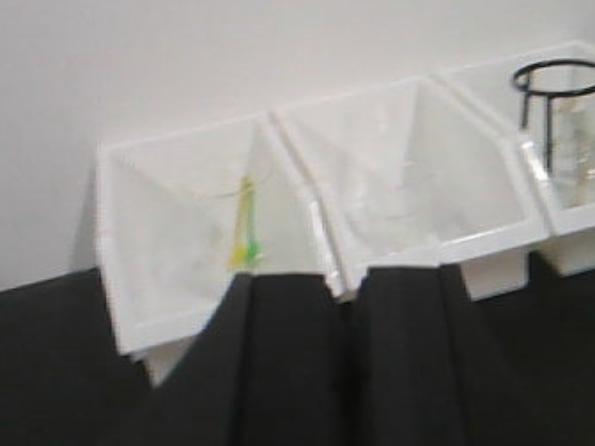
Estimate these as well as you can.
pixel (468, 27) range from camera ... 0.802 m
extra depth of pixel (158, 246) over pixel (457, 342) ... 0.677 m
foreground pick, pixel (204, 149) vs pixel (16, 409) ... pixel (16, 409)
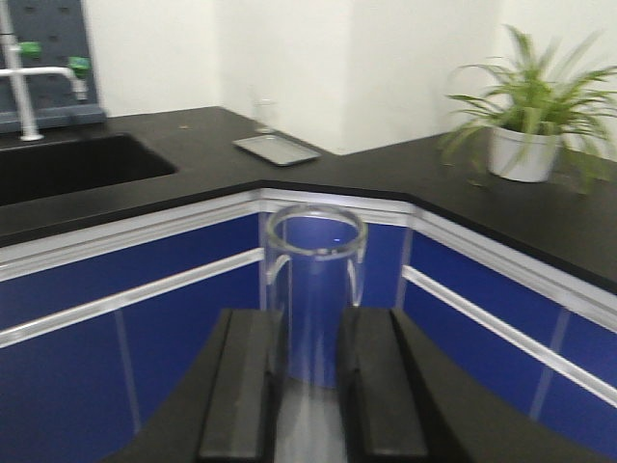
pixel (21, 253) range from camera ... 0.894 m
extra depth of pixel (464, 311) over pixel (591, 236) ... 0.157 m
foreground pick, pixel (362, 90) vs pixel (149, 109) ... pixel (362, 90)
